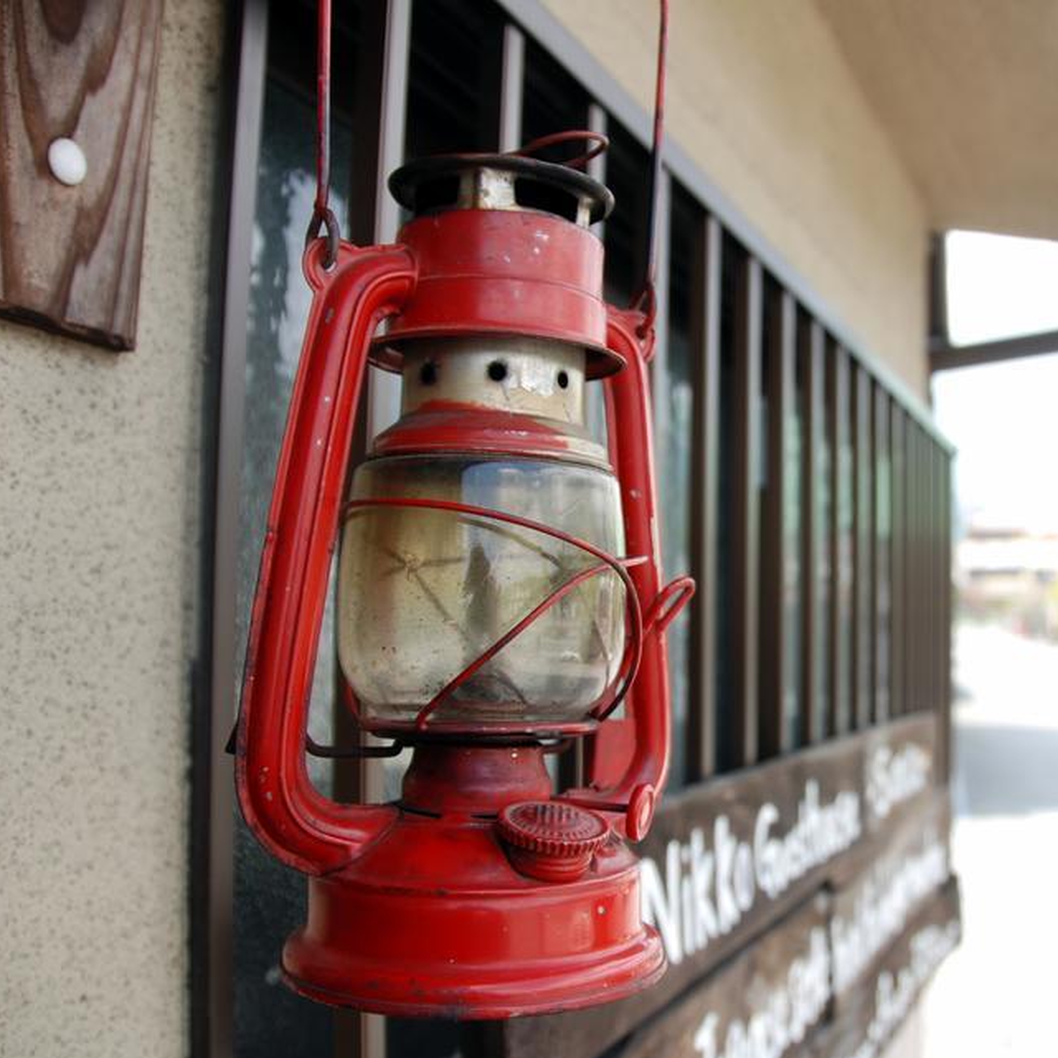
> Where along the depth axis is the red lantern at x=467, y=609, counting from the camera?
[A] 49.6 inches [B] 30.5 inches [C] 18.7 inches [D] 11.5 inches
C
> Is the breadth of the red lantern at x=467, y=609 smaller than 2.7 inches?
[A] Yes [B] No
B
> The lantern metal cap at x=451, y=169: how long?
[A] 2.6 inches [B] 1.2 inches [C] 5.6 inches
A
> Actual length of the red lantern at x=467, y=609, please.
[A] 37.3 inches [B] 4.8 inches [C] 9.5 inches [D] 18.9 inches
C
